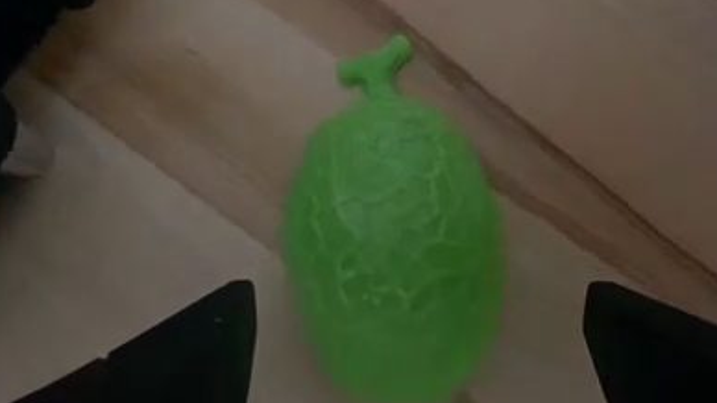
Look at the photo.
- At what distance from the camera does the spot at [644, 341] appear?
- 3.3 inches.
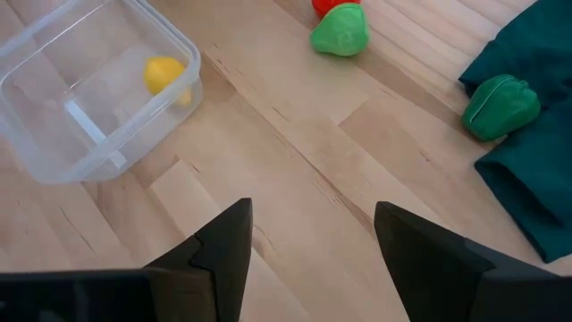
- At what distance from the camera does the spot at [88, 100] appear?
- 13.0 inches.
